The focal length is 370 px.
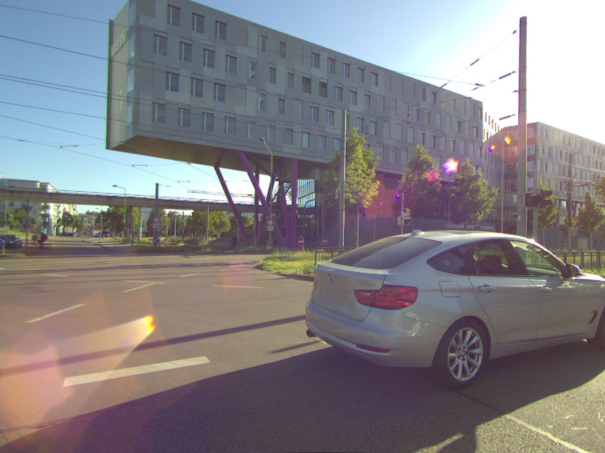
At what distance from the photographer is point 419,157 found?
4716 cm

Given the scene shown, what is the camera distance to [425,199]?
45704mm

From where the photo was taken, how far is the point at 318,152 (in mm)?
53241

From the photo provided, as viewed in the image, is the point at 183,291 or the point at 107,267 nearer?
the point at 183,291

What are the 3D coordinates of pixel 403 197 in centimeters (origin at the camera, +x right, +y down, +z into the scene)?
(1335, -368, 4830)

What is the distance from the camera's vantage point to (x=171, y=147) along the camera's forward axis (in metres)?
48.7

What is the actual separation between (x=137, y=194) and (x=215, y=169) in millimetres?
13918

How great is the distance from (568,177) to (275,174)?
3526 cm

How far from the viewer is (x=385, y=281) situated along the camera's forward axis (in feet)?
10.8

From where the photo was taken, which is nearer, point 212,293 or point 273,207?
point 212,293

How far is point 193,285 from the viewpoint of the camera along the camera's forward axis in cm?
969

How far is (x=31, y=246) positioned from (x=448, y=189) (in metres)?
48.9

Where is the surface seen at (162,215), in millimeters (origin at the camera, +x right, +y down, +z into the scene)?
(-13682, -999, 37605)

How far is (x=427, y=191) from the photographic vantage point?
48.2m

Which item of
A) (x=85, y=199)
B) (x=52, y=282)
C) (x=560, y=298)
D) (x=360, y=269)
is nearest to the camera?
(x=360, y=269)

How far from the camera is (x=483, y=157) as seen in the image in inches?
2902

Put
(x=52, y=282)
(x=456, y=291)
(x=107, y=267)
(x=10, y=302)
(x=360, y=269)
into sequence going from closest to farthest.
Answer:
(x=360, y=269) → (x=456, y=291) → (x=10, y=302) → (x=52, y=282) → (x=107, y=267)

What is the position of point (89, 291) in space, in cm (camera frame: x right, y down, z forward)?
(-484, 142, 884)

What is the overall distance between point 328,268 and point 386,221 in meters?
58.1

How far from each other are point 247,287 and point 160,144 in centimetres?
4284

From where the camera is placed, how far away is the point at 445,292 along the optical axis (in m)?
3.47

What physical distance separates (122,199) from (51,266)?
50208 mm
